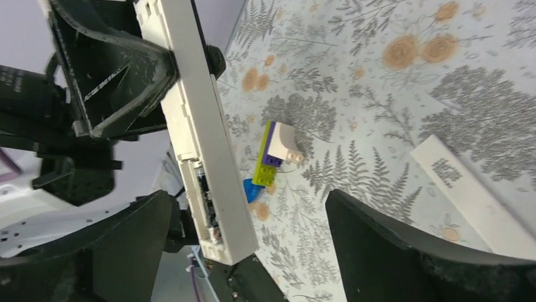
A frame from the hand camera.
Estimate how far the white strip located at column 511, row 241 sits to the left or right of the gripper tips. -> 20.8 centimeters to the right, more or less.
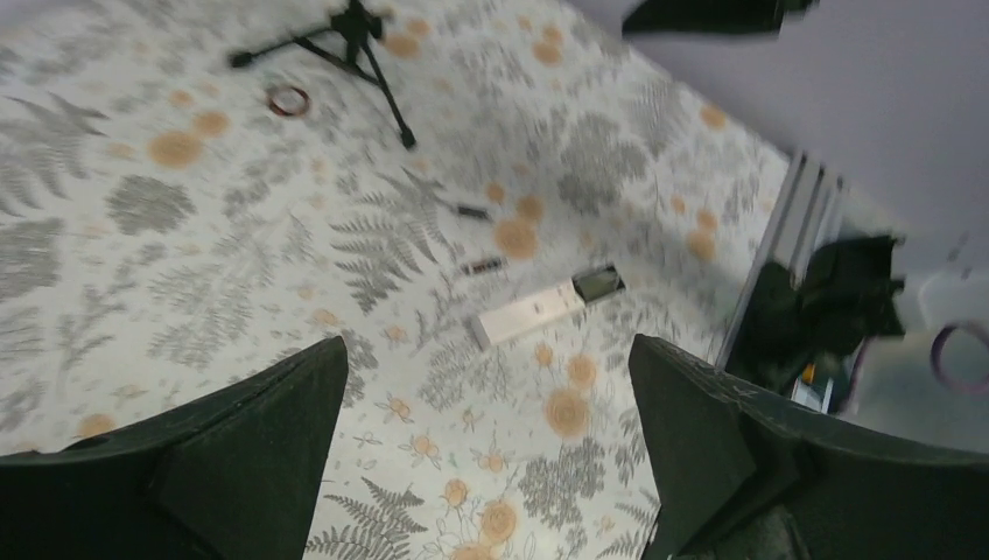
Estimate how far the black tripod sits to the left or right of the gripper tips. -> 12.8 centimeters to the left, more or less.
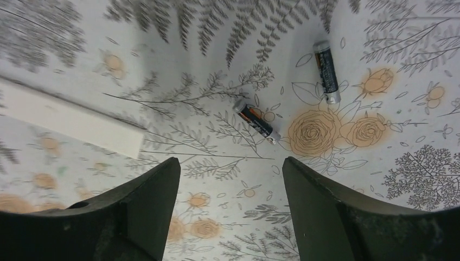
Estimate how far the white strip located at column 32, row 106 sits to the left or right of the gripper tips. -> 15.0 centimeters to the left, more or less.
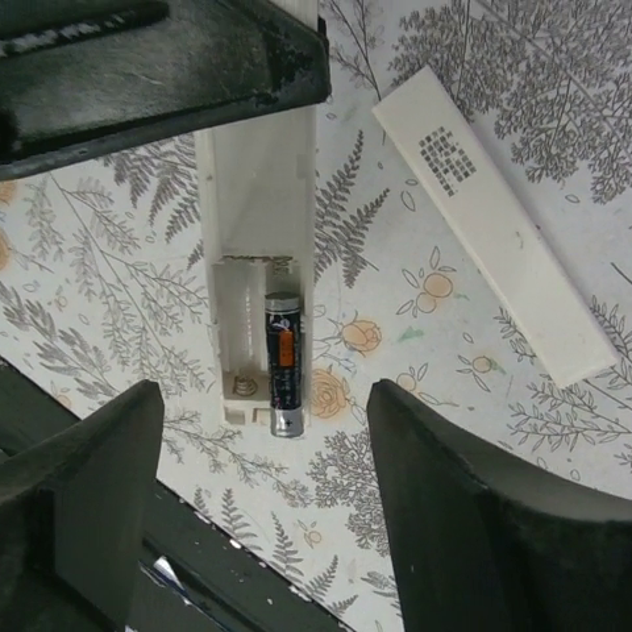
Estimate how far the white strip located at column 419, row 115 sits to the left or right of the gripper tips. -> 6.5 centimeters to the right, more or less.
